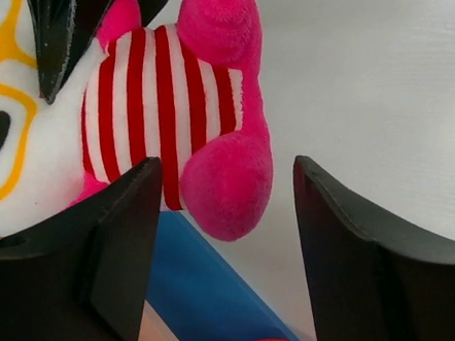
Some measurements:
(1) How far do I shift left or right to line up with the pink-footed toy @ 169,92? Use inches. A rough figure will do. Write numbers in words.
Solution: One inch left
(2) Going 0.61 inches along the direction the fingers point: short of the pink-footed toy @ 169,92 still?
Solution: Yes
